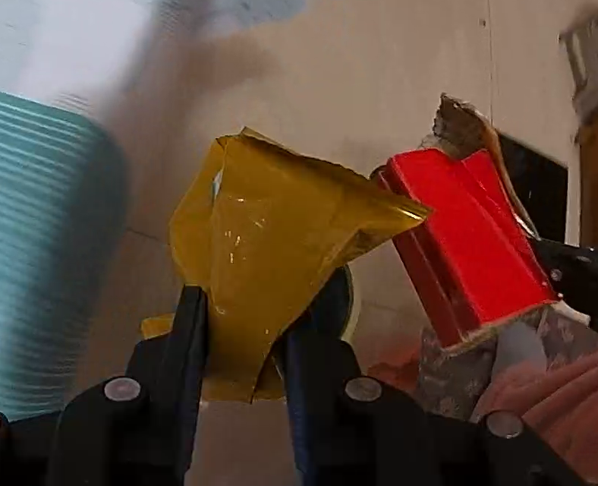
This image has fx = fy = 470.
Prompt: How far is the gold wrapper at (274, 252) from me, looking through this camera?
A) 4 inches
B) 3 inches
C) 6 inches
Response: A) 4 inches

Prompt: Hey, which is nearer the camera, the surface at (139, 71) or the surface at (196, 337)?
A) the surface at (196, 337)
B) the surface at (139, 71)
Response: A) the surface at (196, 337)

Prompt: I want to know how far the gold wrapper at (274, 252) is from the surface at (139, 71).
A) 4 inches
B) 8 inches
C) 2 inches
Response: A) 4 inches

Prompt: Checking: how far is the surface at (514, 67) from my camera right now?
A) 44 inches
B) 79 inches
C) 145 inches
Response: A) 44 inches

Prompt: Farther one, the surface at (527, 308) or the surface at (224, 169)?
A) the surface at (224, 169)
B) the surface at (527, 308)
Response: B) the surface at (527, 308)

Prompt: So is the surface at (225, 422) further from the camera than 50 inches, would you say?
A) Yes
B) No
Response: B) No

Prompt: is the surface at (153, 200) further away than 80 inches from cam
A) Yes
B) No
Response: B) No

